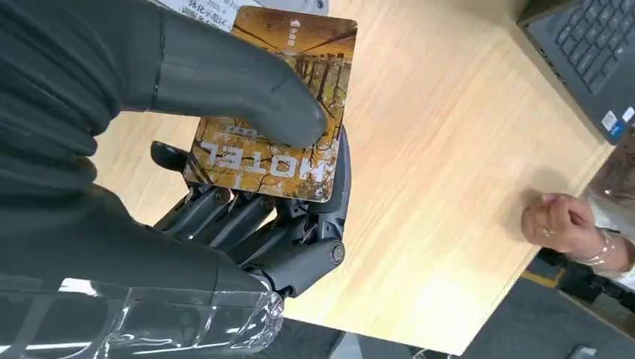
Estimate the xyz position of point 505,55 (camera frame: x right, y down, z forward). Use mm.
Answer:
(189, -127, 322)

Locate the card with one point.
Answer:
[284,164]

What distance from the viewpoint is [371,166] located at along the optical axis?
31.1cm

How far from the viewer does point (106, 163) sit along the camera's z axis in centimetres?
22.2

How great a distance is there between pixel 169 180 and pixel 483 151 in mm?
320

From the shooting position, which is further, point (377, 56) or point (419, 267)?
point (419, 267)

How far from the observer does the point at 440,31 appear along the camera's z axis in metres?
0.286

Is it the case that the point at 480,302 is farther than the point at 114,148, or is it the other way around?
the point at 480,302

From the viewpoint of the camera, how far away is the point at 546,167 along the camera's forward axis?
0.410m

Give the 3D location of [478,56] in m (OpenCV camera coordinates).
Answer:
(0.156, -0.122, 0.311)

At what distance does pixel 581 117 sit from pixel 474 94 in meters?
0.185

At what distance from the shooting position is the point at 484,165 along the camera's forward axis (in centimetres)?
36.8

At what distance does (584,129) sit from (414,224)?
0.870ft

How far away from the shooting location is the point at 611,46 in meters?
0.352

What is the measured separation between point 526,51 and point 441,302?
315mm

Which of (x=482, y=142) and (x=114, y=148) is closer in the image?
(x=114, y=148)

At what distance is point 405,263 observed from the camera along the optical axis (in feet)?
1.237

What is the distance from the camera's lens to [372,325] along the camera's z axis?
39.0 centimetres
